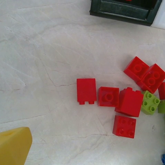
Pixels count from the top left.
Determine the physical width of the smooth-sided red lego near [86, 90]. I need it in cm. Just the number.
3
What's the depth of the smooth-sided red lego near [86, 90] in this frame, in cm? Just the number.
22
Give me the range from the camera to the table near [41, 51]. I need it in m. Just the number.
0.24
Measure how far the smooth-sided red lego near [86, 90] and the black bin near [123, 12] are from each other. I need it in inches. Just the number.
6
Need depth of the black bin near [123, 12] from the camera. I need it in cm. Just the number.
24
